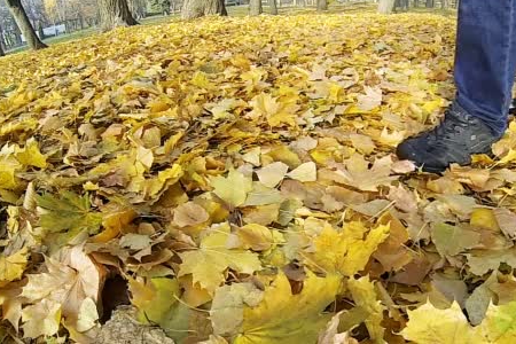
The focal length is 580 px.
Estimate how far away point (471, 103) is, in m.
1.488
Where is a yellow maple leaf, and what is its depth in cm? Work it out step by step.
Pixel: (217, 259)
Edges: (180, 266), (255, 253)
Apparent size = √((255 − 180)² + (266 − 253)²) = 76 px
Physical size ≈ 13.9 cm
Depth = focal length × physical size ÷ apparent size = 580 × 13.9 ÷ 76 = 106.1 cm
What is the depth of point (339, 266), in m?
1.031
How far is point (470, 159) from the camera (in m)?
1.476
